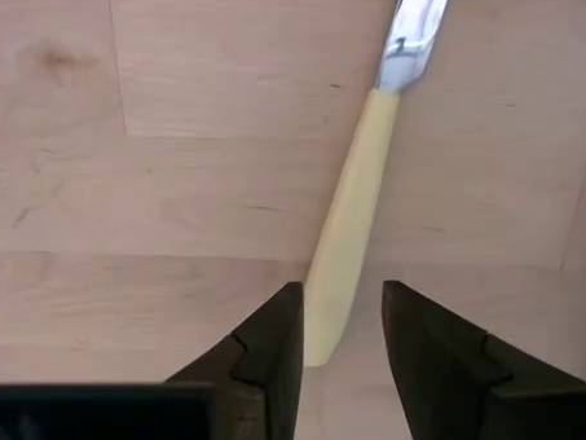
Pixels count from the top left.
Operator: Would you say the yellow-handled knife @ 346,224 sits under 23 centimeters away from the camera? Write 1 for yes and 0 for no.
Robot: 1
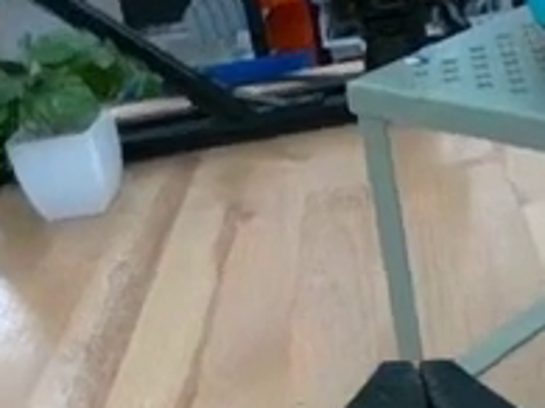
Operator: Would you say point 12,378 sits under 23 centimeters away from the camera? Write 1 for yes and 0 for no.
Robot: 0
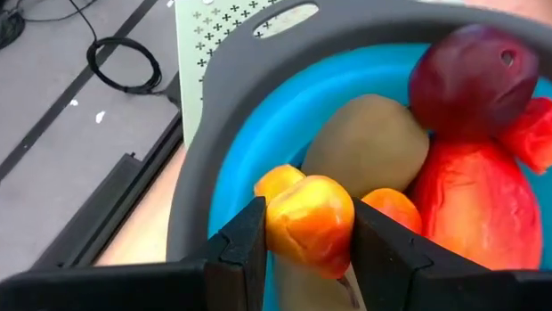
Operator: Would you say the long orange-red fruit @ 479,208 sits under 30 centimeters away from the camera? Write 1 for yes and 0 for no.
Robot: 1
